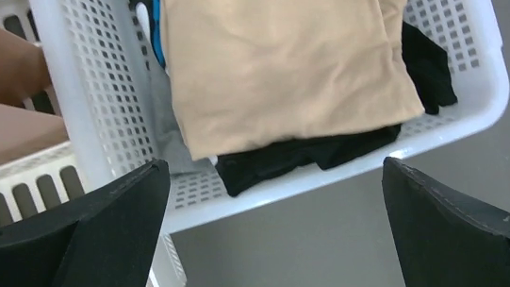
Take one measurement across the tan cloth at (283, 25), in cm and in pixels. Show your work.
Real span ≈ 22.4 cm
Endpoints: (163, 45), (403, 7)
Apparent span = √((403 - 163)² + (45 - 7)²) = 243 px
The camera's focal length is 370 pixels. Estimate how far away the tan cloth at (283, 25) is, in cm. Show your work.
Depth = focal length · real span / apparent span = 370 · 22.4 / 243 = 34.1 cm
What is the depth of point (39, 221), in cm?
8.5
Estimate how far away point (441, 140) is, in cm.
30.6
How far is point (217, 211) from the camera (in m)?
0.289
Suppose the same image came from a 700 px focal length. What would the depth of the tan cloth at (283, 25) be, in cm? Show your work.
Depth = focal length · real span / apparent span = 700 · 22.4 / 243 = 64.5 cm
